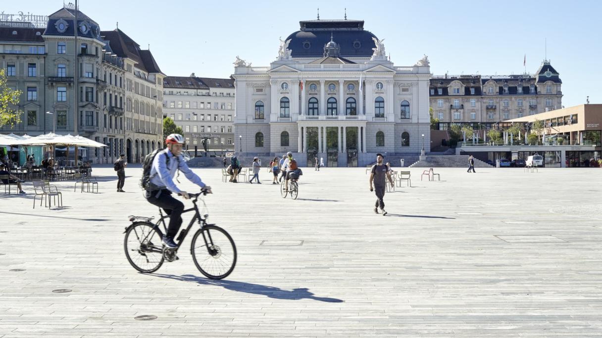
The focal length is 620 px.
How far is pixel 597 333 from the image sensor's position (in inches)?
231

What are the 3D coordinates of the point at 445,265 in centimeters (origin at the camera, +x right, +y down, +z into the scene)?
(220, 147, 941)

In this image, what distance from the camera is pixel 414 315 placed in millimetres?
6586

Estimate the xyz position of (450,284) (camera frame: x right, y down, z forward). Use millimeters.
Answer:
(1949, 1509, 8062)

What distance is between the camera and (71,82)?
74938 millimetres

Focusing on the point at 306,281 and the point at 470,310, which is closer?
the point at 470,310

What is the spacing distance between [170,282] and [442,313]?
12.0 ft

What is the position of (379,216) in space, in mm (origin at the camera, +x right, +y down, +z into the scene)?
(2186, 1309, 17094)

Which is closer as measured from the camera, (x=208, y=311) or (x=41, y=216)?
(x=208, y=311)

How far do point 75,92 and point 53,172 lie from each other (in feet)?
19.1

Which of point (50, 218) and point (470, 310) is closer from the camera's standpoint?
point (470, 310)

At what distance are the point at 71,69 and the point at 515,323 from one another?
76742 millimetres

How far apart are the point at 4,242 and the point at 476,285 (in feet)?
29.4

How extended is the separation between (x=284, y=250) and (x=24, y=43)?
242ft

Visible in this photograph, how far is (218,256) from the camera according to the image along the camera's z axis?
848 centimetres

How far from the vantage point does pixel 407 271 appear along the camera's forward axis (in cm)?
896

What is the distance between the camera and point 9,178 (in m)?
27.3

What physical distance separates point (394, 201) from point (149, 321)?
16.9m

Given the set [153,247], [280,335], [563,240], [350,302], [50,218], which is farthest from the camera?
[50,218]

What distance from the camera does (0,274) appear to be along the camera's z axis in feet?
28.8

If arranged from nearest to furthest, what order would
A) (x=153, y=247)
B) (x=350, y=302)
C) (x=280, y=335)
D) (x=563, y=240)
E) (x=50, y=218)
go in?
(x=280, y=335) → (x=350, y=302) → (x=153, y=247) → (x=563, y=240) → (x=50, y=218)

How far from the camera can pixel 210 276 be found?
8.50 meters

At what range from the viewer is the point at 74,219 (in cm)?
1611
